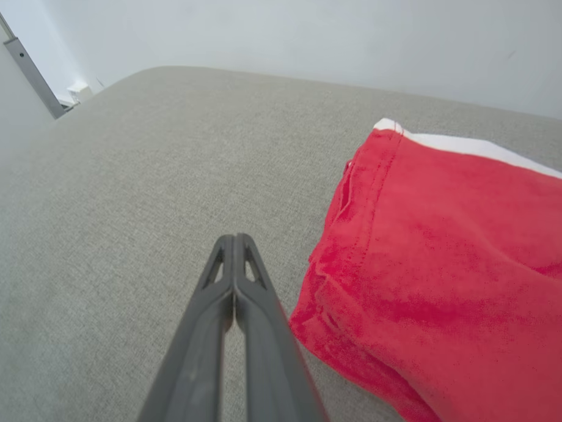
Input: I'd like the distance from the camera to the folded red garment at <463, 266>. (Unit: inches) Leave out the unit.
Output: 5.1
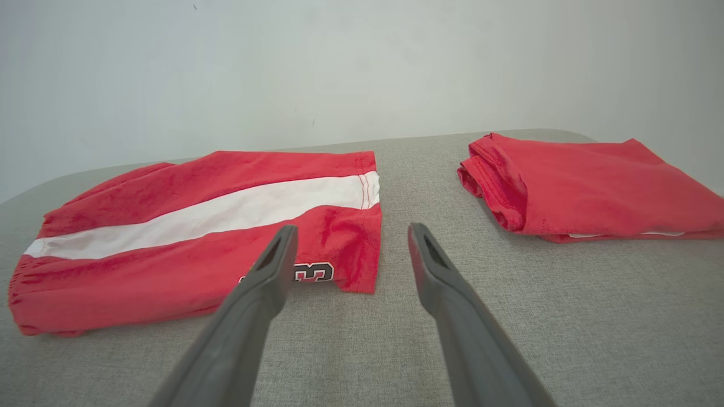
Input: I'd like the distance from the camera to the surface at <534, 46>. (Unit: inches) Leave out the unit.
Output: 21.3
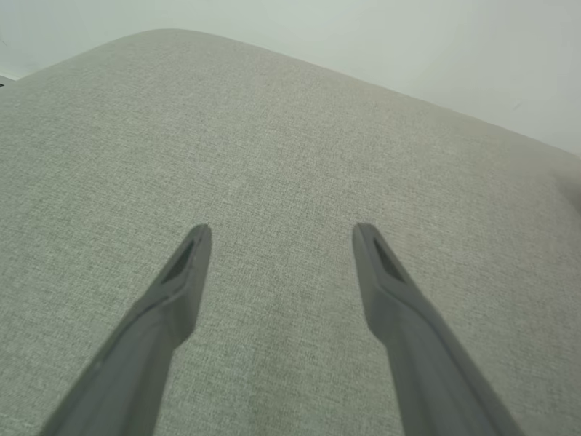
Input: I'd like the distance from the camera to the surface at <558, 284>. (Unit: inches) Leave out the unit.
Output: 9.3
